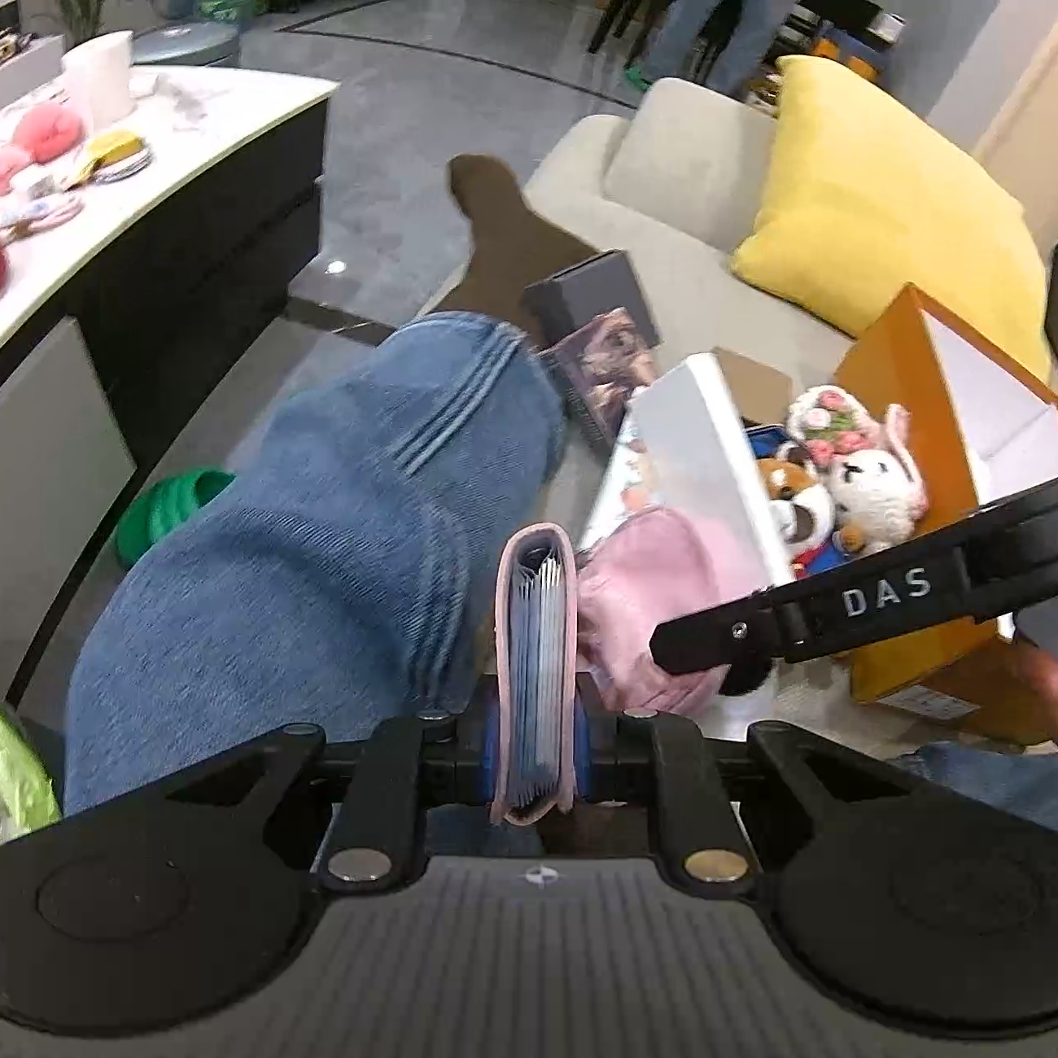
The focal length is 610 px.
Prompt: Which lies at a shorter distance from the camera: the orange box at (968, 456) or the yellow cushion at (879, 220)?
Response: The orange box, by the look of it.

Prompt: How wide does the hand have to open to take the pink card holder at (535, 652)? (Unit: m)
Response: I'd say 0.017 meters.

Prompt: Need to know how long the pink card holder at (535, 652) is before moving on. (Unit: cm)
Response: 7.0 centimeters end to end.

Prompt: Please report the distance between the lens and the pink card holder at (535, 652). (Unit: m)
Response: Looks like 0.139 meters.

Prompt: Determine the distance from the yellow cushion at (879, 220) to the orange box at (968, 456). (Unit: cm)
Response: Best guess: 34.6 centimeters.

